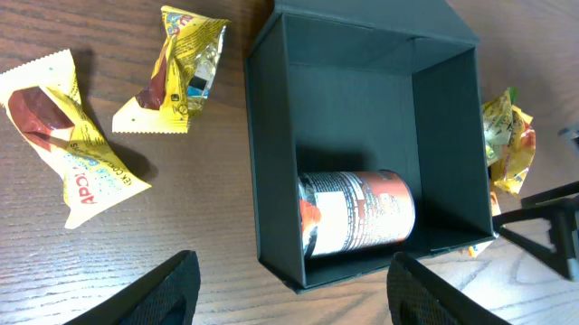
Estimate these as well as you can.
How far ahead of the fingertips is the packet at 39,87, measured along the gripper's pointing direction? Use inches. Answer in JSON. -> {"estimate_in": 4}
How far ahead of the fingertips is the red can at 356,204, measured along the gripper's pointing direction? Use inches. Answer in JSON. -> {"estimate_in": 4}
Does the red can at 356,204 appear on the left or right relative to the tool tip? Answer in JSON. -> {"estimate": "right"}
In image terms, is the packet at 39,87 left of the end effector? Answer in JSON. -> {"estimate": true}
